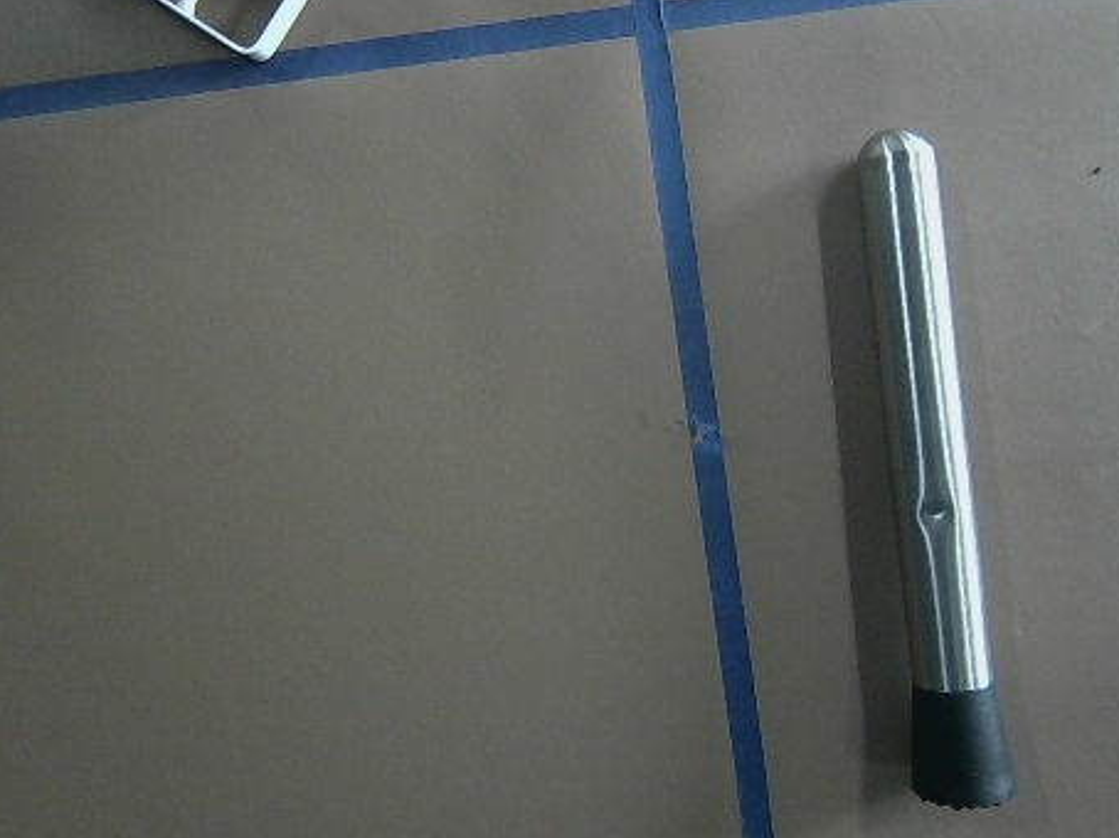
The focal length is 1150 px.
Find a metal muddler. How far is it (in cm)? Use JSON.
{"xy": [960, 738], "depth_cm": 35.2}
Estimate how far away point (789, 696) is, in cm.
37.0
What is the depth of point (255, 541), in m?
0.364
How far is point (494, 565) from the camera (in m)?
0.366
